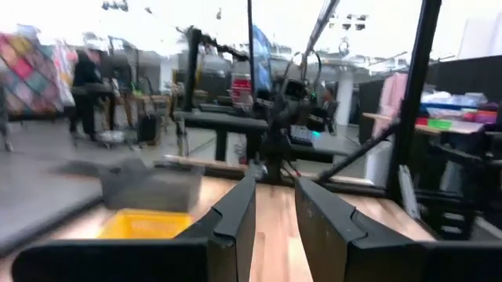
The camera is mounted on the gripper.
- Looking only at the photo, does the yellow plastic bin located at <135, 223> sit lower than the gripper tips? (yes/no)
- Yes.
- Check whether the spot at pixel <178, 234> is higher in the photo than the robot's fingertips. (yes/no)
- No.
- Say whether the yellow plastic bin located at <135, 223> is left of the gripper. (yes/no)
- Yes.
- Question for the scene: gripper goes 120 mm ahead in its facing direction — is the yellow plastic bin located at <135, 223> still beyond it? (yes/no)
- Yes.
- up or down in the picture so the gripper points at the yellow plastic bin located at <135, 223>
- Down.
